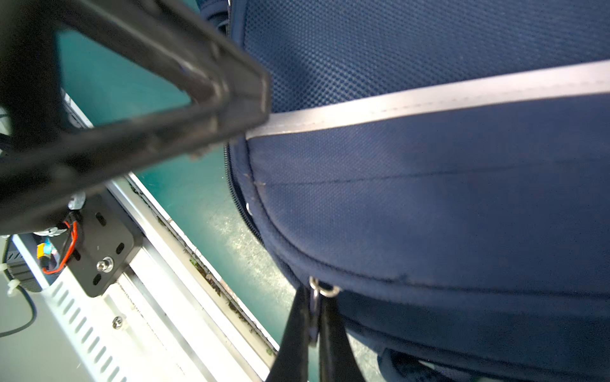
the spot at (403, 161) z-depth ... 7 cm
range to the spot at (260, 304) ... 18 cm
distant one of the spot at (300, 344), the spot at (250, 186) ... The spot at (250, 186)
